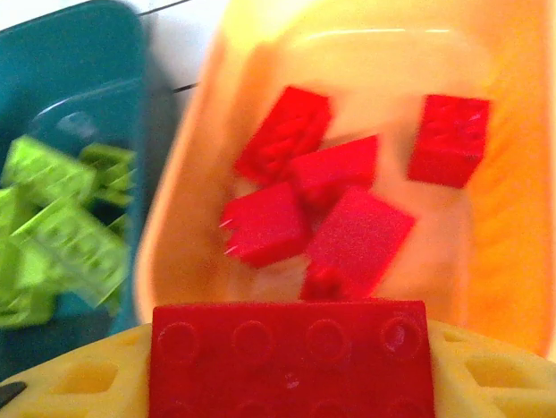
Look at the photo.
Nearer to camera: the spot at (415, 390), or the spot at (440, 60)?
The spot at (415, 390) is the nearer one.
Check whether the distance from the camera to the spot at (311, 356) is below 10 cm. Answer yes or no.
Yes
the depth at the spot at (51, 238)?
Roughly 20.2 cm.
Out of the spot at (338, 211) and the spot at (369, 368), which is closer in?
The spot at (369, 368), by the look of it.
Give me the depth of the spot at (49, 15).
Its depth is about 24.2 cm.
Report the point-to-point distance between the spot at (369, 368) and the spot at (51, 238).
~20.4 cm
How much distance lies between the spot at (415, 390) and the spot at (311, 356), point to point?
approx 1.9 cm
